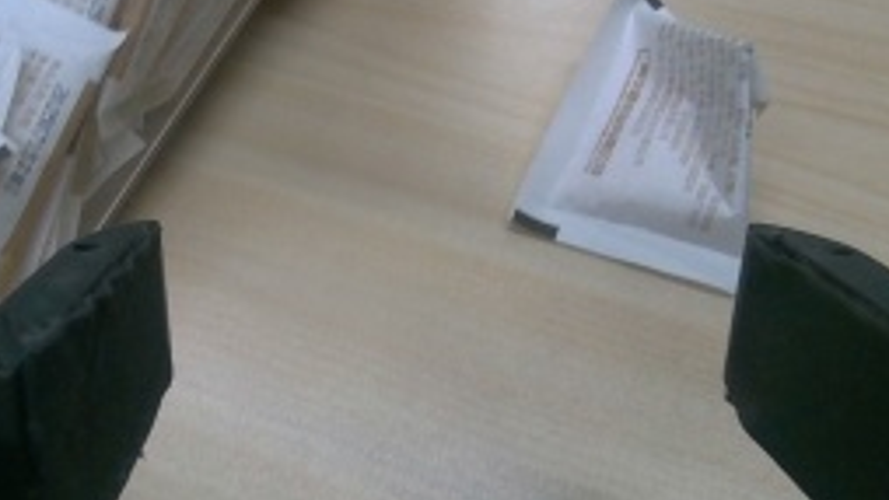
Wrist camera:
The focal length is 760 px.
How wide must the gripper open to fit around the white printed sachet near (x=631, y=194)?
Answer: Approximately 4.5 cm.
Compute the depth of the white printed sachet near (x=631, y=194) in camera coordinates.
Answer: Roughly 15.8 cm.
